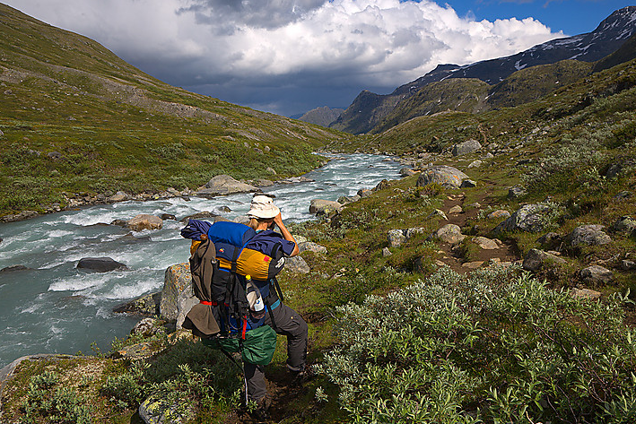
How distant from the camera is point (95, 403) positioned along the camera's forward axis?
6.70 m

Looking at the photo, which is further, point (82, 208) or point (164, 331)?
point (82, 208)

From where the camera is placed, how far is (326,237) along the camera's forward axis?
1926 centimetres

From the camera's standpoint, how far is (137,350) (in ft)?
29.2

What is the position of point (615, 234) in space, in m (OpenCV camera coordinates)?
(8.86, 0.67, 8.70)

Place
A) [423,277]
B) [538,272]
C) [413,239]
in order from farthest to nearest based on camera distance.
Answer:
[413,239] > [423,277] > [538,272]

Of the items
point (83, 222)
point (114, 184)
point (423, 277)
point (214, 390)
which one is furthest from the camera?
point (114, 184)

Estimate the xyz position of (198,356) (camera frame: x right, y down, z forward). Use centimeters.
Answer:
(-278, 342, 738)

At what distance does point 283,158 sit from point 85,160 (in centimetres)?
3337

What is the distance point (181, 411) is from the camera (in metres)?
6.03

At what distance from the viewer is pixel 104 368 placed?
7807 mm

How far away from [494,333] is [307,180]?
48092mm

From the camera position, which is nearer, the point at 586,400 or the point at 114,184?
the point at 586,400

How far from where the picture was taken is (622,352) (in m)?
3.21

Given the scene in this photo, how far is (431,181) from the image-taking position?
27.3 metres

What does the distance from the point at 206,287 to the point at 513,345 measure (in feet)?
15.7

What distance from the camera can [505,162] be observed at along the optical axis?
32.9 meters

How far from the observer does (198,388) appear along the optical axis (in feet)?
21.1

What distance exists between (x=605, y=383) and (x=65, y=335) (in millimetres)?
15767

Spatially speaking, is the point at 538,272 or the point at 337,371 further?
the point at 538,272

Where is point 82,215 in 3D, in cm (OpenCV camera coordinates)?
(-2218, 43, 3085)

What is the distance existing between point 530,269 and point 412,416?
7688mm

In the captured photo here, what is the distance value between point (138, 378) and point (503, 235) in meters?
13.1
